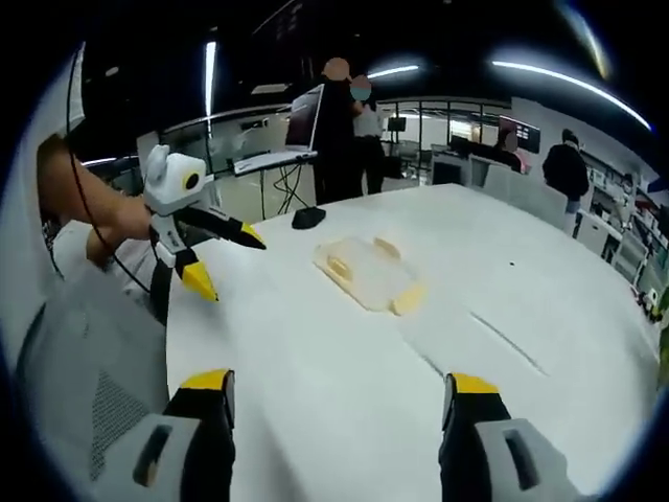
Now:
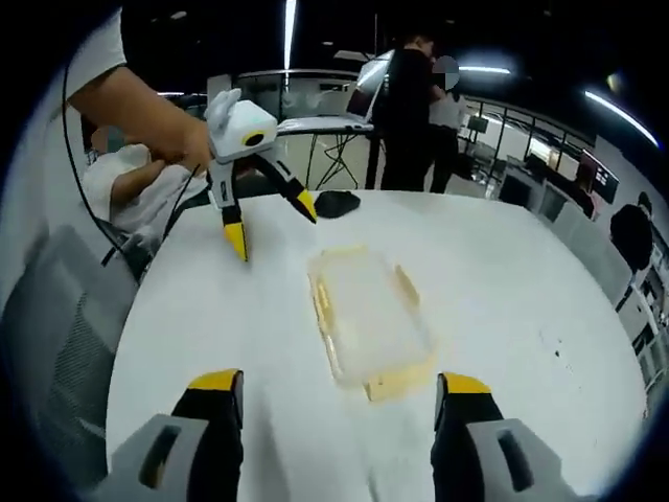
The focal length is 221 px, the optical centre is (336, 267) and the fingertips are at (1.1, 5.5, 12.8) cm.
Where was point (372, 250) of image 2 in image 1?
[351, 237]
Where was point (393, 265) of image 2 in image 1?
[371, 240]
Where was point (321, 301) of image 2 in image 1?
[337, 269]
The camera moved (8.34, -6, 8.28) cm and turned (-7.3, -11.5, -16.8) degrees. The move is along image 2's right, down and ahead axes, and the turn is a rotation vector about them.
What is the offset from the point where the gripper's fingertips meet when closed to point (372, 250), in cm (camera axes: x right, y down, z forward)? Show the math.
In image 1: (351, 237)
Lens distortion: small
Corrected for the turn = (351, 237) rotated by (7.3, 11.5, 16.8) degrees = (410, 219)
Parallax in x = 410 - 372 = 38 px
Pixels from centre = 410 - 336 = 74 px
Depth = (focal length * move right - pixels from centre * move ahead) / parallax = (221 * 8.34 - 74 * 8.28) / 38 = (1843.14 - 612.72) / 38 = 1230.42 / 38 = 32.4 cm
Right of the camera = (x - centre x) * depth / focal length = (372 - 336) * 32.4 / 221 = 5.3 cm
Down from the camera = (y - centre y) * depth / focal length = (250 - 267) * 32.4 / 221 = -2.5 cm
Offset = (right, down, depth) - fingertips = (5.3, -2.5, 32.4) - (1.1, 5.5, 12.8) = (4.2, -8.0, 19.6) cm
If I closed now, would that point be between the fingertips? no
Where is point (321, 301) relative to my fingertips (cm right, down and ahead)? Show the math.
In image 1: (337, 269)
Lens distortion: small
Corrected for the turn = (337, 269) rotated by (7.3, 11.5, 16.8) degrees = (385, 248)
Parallax in x = 385 - 321 = 64 px
Pixels from centre = 385 - 336 = 49 px
Depth = (focal length * move right - pixels from centre * move ahead) / parallax = (221 * 8.34 - 49 * 8.28) / 64 = (1843.14 - 405.72) / 64 = 1437.42 / 64 = 22.5 cm
Right of the camera = (x - centre x) * depth / focal length = (321 - 336) * 22.5 / 221 = -1.5 cm
Down from the camera = (y - centre y) * depth / focal length = (301 - 267) * 22.5 / 221 = 3.5 cm
Offset = (right, down, depth) - fingertips = (-1.5, 3.5, 22.5) - (1.1, 5.5, 12.8) = (-2.6, -2.0, 9.7) cm
If I closed now, would that point be between the fingertips? no
